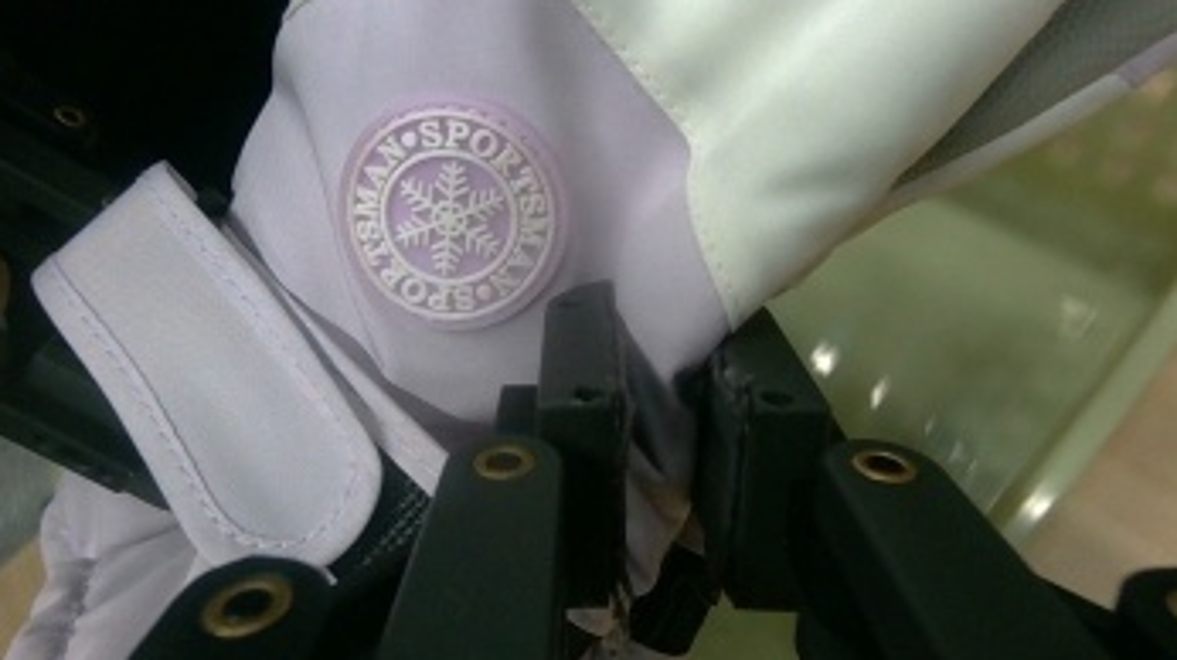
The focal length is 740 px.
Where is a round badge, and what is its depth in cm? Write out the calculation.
Pixel: (443, 216)
Edge pixels: (454, 103), (454, 321)
Size in pixels = 321 - 103 = 218 px
Real size ≈ 2.7 cm
Distance from the camera = focal length * real size / size in pixels = 740 * 2.7 / 218 = 9.2 cm
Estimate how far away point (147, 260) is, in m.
0.114
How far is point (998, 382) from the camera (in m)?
0.220
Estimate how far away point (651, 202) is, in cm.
9.2
